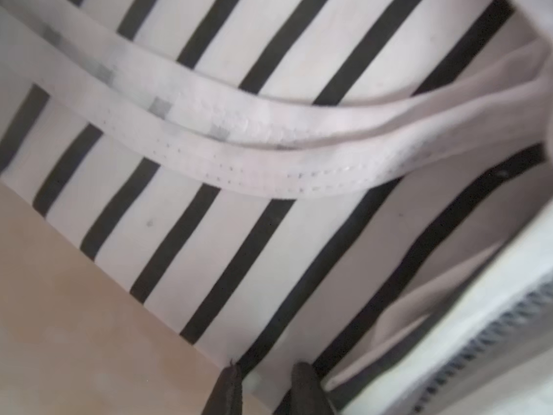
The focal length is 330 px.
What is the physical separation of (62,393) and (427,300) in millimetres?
123

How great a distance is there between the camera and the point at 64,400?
113mm

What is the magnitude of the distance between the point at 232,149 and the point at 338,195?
0.03m

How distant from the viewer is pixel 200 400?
0.11m

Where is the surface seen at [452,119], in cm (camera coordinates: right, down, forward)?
(4.3, -2.0, 8.4)

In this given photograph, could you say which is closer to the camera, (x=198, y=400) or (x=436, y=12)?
(x=436, y=12)

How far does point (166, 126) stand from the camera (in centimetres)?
9.3

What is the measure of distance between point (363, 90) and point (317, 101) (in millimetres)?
12

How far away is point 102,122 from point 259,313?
2.81 inches

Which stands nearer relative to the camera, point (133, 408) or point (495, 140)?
point (495, 140)

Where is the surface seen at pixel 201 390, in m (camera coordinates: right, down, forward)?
(-0.025, 0.056, 0.106)

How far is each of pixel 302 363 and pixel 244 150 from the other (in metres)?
0.06

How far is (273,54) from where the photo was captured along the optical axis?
0.287ft

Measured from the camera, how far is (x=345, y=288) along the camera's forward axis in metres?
0.10

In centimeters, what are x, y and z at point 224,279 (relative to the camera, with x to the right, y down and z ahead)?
(-1.6, 2.0, 10.0)

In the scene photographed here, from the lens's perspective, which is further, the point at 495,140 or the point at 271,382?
the point at 271,382

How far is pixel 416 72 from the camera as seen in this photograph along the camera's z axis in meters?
0.09

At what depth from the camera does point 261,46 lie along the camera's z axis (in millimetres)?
87

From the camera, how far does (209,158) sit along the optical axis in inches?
3.70

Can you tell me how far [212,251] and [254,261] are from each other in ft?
0.04

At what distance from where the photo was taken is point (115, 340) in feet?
0.35
